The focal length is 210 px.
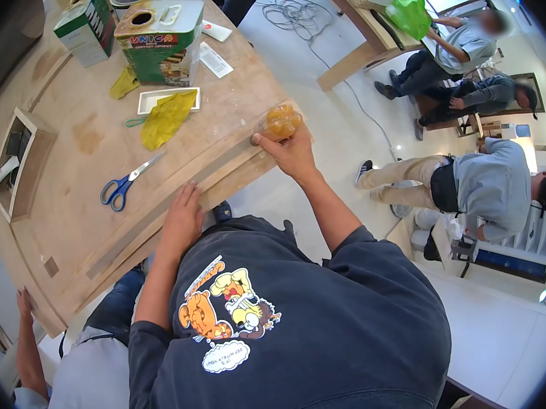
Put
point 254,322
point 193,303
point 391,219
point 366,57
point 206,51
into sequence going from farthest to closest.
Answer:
1. point 391,219
2. point 366,57
3. point 206,51
4. point 193,303
5. point 254,322

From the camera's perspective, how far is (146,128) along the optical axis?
43.0cm

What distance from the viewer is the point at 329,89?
4.834 feet

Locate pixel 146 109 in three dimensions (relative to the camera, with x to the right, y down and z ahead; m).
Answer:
(-0.324, -0.246, 0.428)

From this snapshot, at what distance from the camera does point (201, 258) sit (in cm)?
32.8

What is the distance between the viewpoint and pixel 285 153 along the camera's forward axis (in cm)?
37.6

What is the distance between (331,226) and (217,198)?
28.4 centimetres

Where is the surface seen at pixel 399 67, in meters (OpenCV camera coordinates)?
(1.389, -1.505, 1.630)

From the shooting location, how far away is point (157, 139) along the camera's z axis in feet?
1.45

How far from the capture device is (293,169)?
15.23 inches

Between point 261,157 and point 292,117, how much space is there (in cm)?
22.5

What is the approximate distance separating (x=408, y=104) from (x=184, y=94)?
2445 mm

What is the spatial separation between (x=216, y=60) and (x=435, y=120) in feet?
7.60

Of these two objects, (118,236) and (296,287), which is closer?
(296,287)

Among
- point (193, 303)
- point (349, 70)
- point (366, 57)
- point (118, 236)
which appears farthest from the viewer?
point (349, 70)

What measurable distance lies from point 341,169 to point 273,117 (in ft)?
4.50

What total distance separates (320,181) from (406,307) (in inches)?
10.69

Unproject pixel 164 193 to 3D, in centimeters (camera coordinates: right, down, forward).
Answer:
(-25.3, -2.6, 44.5)

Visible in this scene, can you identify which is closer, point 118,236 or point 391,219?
point 118,236

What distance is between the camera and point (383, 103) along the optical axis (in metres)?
1.68

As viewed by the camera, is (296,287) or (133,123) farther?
(133,123)

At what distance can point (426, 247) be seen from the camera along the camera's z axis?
1693 millimetres

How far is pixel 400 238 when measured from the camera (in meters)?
1.75
